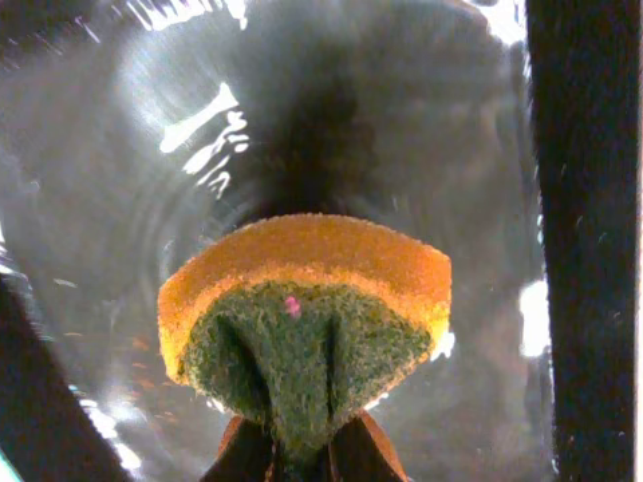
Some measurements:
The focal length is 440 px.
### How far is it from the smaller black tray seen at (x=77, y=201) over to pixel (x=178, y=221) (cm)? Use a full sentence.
The straight-line distance between the smaller black tray seen at (x=77, y=201) and pixel (x=178, y=221) is 3.3 cm.

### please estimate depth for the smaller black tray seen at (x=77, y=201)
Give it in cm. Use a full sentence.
The camera sees the smaller black tray seen at (x=77, y=201) at a depth of 13.4 cm.

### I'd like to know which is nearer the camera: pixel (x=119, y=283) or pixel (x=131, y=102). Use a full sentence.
For pixel (x=119, y=283) versus pixel (x=131, y=102), closer to the camera is pixel (x=131, y=102).

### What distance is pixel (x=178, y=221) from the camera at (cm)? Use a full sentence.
Looking through the camera, pixel (x=178, y=221) is about 13.9 cm away.

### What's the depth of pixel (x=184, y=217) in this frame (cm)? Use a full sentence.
The range from the camera to pixel (x=184, y=217) is 13.9 cm.

